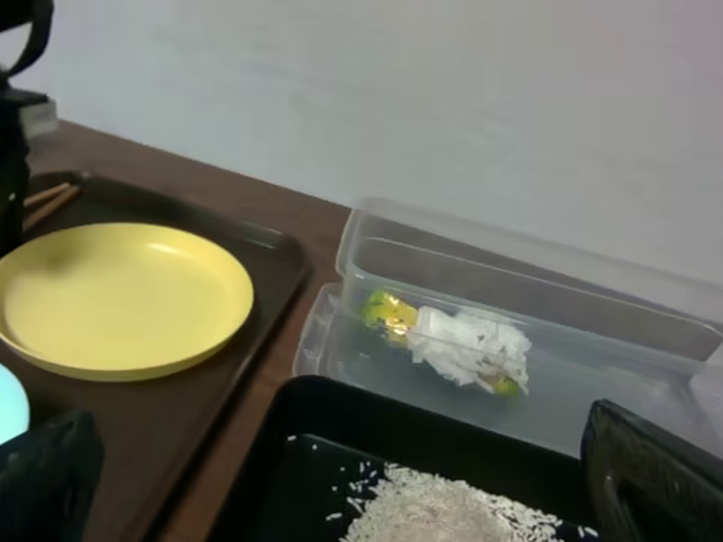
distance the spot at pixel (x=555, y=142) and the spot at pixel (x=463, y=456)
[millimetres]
385 millimetres
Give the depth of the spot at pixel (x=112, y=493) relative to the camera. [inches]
9.4 inches
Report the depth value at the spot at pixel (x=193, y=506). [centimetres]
24.6 centimetres
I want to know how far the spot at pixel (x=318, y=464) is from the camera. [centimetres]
28.7 centimetres
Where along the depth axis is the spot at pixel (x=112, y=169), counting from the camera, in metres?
0.566 metres
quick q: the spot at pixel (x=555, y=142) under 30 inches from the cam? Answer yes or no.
yes
